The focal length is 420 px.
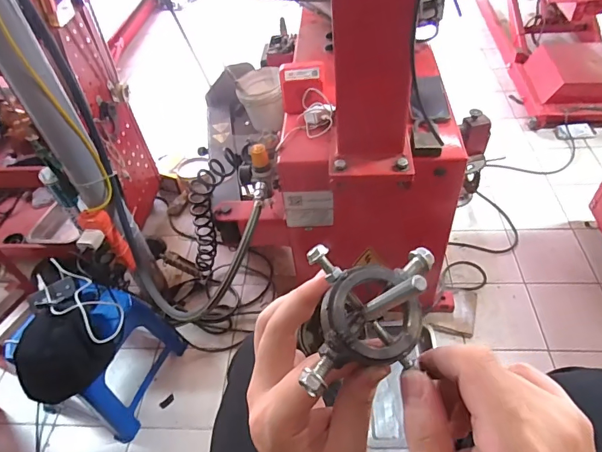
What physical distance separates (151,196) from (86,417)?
2.432ft

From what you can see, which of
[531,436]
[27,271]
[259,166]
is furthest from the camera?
[27,271]

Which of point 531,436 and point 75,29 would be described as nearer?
point 531,436

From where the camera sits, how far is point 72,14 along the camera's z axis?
1064 mm

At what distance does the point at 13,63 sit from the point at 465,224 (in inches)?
49.95

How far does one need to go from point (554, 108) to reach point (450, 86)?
668mm

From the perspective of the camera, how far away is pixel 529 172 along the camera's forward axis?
1.55 metres

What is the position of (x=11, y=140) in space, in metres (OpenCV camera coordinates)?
(-0.864, -0.254, 1.276)

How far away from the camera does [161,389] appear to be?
1071mm

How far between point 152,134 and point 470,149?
51.22 inches

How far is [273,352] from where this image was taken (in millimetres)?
235

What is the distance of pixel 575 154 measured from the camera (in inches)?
62.97

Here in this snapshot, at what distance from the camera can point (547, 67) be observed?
5.867 feet

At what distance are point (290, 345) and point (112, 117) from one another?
3.993ft

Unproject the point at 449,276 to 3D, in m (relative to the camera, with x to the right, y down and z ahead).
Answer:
(0.446, 0.151, 1.250)

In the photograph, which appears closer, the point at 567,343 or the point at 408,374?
the point at 408,374

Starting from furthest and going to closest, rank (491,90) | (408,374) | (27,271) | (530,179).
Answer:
1. (491,90)
2. (530,179)
3. (27,271)
4. (408,374)

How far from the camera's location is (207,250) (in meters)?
1.27

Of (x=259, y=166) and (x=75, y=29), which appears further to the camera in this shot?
(x=75, y=29)

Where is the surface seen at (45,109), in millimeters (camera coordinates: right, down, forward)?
(-487, -222, 812)

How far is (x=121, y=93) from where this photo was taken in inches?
49.31

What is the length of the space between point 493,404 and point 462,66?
249.4 centimetres

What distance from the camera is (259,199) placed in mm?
807
